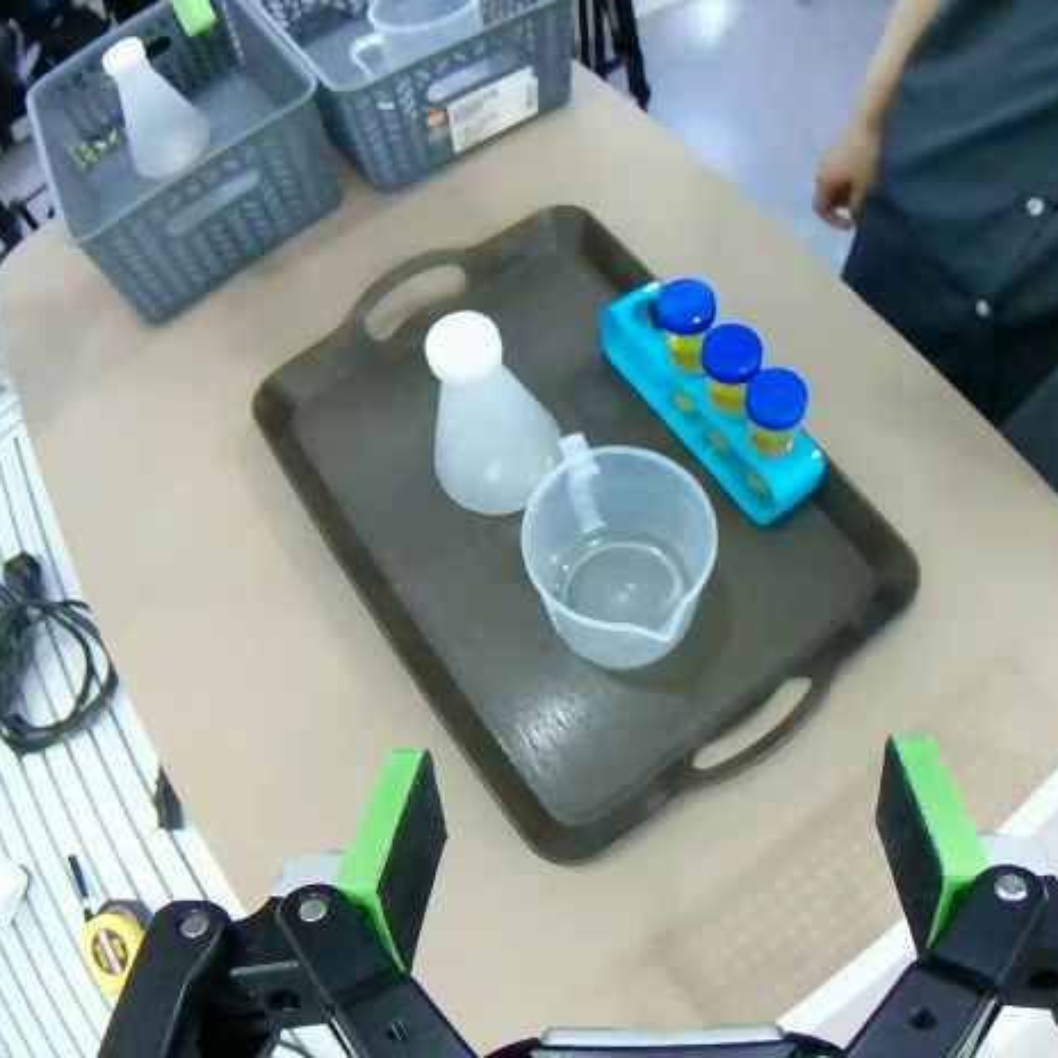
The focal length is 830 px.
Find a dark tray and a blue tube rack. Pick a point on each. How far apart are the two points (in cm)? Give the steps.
Dark tray: pixel (584, 749), depth ≈ 47.2 cm
Blue tube rack: pixel (767, 486), depth ≈ 48.2 cm
Difference in the image plane ≈ 18.7 cm
Depth difference = 48.2 − 47.2 = 1.0 cm
Straight-line distance = √(difference in the image plane² + depth difference²) = √(18.7² + 1.0²) = 18.7 cm
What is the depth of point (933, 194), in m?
0.608
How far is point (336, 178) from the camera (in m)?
0.605
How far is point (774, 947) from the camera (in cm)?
43.2
